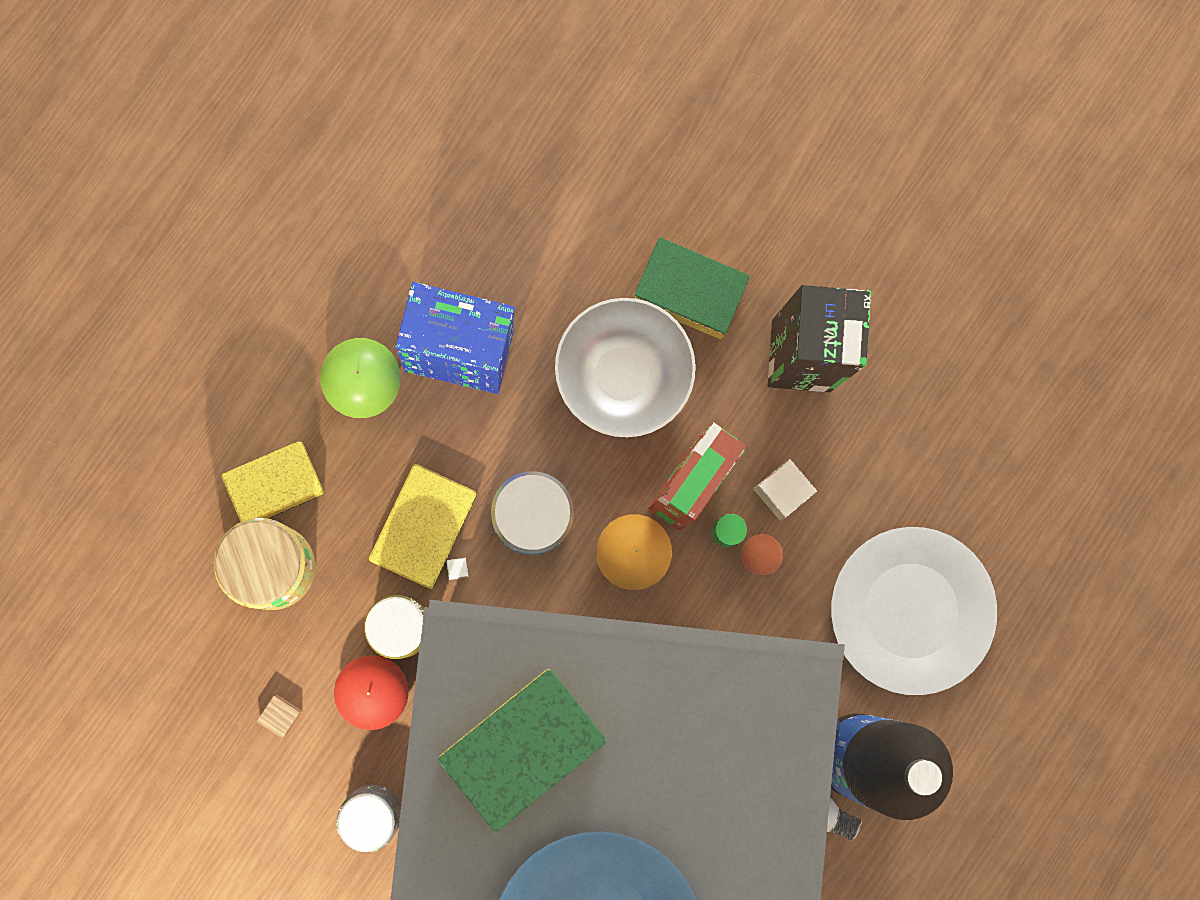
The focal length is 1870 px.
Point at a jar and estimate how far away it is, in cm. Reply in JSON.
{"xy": [394, 626], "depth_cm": 182.8}
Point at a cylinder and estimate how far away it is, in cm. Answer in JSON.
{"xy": [729, 530], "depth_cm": 192.1}
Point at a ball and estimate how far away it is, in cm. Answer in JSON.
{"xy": [762, 554], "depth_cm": 192.1}
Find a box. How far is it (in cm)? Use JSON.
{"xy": [697, 477], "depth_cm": 180.5}
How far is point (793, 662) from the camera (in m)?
1.430
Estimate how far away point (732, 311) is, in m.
1.948
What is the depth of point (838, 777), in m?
1.826
